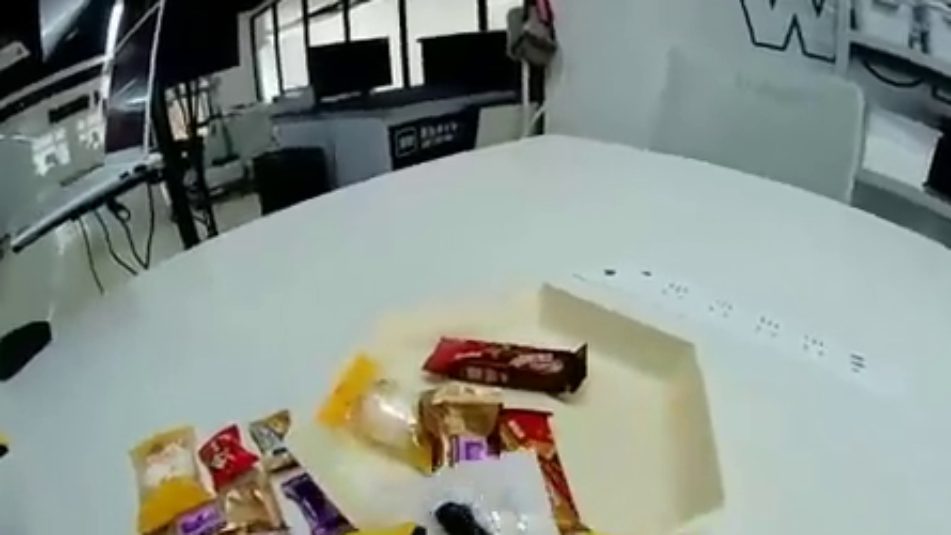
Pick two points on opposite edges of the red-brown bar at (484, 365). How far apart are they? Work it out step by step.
Actual size ≈ 9.5 cm
Endpoints: (424, 361), (586, 372)
Apparent size = √((586 − 424)² + (372 − 361)²) = 162 px
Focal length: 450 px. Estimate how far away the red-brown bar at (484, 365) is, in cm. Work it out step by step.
Distance from the camera = focal length × actual size ÷ apparent size = 450 × 9.5 ÷ 162 = 26.4 cm
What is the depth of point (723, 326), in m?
0.317
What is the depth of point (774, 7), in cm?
151.5
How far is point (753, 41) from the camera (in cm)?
169.3
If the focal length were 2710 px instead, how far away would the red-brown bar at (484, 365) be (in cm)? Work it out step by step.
Distance from the camera = focal length × actual size ÷ apparent size = 2710 × 9.5 ÷ 162 = 158.9 cm
